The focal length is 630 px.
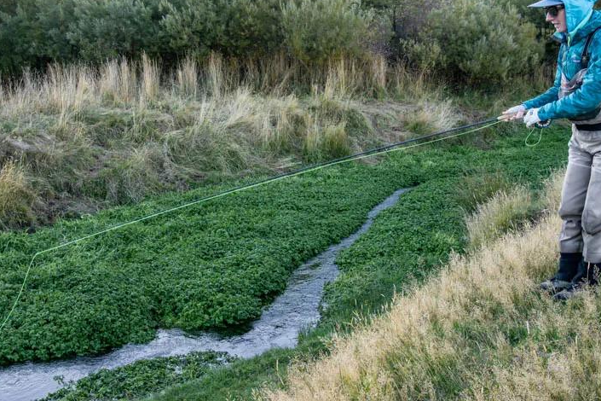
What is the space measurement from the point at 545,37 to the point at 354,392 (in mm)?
19131

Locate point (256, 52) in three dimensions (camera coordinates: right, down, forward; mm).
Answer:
(-1101, -3640, 15476)

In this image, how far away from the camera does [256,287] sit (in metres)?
6.67

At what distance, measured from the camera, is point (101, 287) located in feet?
20.6

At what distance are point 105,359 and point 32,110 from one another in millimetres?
6861

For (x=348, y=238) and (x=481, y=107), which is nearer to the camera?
(x=348, y=238)

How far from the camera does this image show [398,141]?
1346cm

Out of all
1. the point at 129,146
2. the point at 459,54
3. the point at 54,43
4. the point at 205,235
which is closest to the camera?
the point at 205,235

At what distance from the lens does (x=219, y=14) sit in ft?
48.7

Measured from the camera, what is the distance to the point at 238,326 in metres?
6.07

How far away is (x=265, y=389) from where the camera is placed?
12.9 feet

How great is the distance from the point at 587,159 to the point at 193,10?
11339 millimetres

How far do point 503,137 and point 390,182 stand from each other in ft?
16.6

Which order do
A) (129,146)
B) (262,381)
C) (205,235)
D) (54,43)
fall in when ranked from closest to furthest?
1. (262,381)
2. (205,235)
3. (129,146)
4. (54,43)

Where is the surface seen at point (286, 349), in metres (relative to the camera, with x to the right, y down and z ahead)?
(-0.13, 1.24, 5.29)

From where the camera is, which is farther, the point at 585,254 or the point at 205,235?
the point at 205,235

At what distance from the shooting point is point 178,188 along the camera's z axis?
10012 millimetres

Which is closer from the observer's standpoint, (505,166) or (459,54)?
(505,166)

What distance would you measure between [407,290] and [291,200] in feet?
12.5

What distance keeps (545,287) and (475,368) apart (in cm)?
156

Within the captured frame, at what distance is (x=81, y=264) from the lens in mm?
6815

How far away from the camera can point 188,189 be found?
9976mm

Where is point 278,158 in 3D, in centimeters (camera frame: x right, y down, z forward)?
(-42, -79, 1174)
